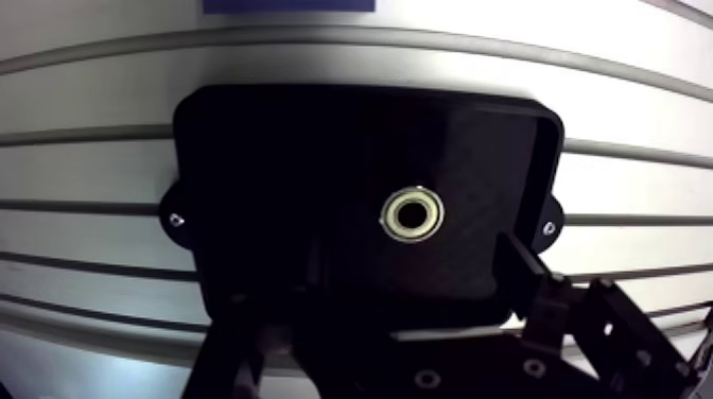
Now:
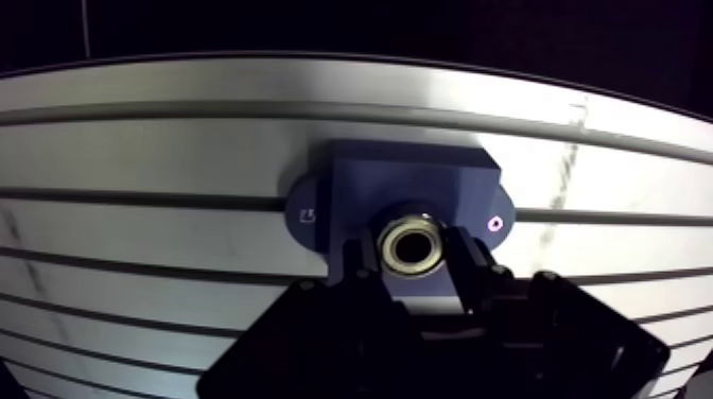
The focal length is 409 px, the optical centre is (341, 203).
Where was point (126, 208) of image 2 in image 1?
out of view
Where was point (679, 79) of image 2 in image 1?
out of view
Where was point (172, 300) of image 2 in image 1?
[69, 94]
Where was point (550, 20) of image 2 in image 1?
out of view
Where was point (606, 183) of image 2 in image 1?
out of view
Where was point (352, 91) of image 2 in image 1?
out of view
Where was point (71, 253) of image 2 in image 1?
out of view
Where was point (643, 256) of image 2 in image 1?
[626, 38]
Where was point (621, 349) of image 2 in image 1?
on the gripper
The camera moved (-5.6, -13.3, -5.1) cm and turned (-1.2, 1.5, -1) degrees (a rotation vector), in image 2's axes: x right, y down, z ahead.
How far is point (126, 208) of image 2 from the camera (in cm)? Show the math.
In image 1: out of view, so can't triangulate
Depth ≈ 20.6 cm
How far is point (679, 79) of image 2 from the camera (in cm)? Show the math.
In image 1: out of view, so can't triangulate
Depth ≈ 17.3 cm
